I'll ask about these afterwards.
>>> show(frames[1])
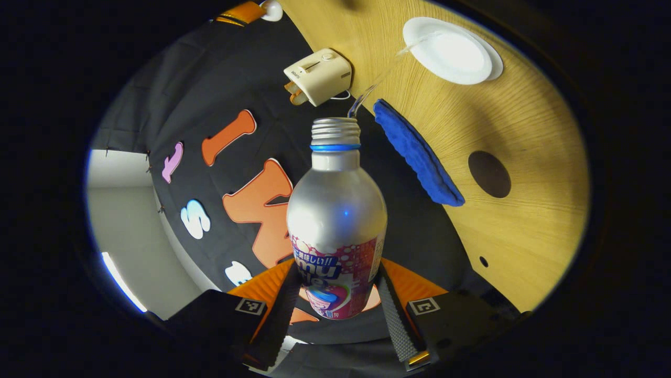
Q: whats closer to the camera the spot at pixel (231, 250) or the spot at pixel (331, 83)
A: The spot at pixel (331, 83).
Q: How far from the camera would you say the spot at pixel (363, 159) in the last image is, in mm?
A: 526 millimetres.
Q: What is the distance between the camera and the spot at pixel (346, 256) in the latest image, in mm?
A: 80 millimetres.
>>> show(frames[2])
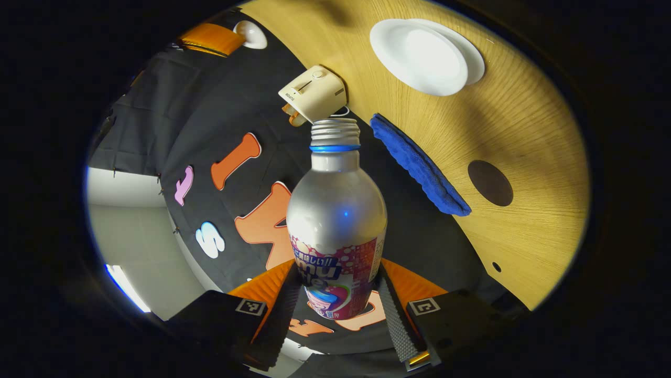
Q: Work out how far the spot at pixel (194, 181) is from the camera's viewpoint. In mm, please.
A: 650 millimetres.
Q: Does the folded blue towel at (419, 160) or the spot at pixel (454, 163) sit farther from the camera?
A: The folded blue towel at (419, 160).
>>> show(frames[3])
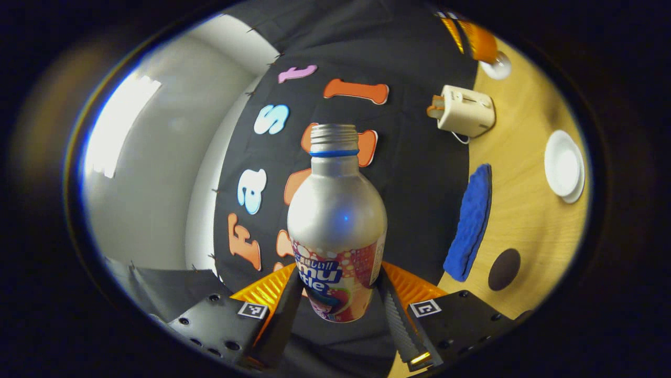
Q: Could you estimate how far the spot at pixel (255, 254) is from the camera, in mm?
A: 736 millimetres.
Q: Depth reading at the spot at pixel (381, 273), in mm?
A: 112 millimetres.
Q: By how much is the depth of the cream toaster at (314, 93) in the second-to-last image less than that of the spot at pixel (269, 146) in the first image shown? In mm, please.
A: 186 millimetres.
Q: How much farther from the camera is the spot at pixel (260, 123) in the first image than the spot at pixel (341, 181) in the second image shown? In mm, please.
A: 445 millimetres.
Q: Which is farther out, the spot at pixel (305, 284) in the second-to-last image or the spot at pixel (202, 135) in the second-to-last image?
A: The spot at pixel (202, 135) in the second-to-last image.
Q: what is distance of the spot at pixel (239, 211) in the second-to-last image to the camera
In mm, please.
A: 644 millimetres.
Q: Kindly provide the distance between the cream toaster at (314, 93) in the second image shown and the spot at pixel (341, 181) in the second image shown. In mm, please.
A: 423 millimetres.
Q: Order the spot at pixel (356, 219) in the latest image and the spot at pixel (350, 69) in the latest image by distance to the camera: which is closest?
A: The spot at pixel (356, 219) in the latest image.
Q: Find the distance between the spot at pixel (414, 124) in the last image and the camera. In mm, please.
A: 566 millimetres.
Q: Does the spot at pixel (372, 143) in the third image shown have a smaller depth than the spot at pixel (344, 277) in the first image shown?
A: No.
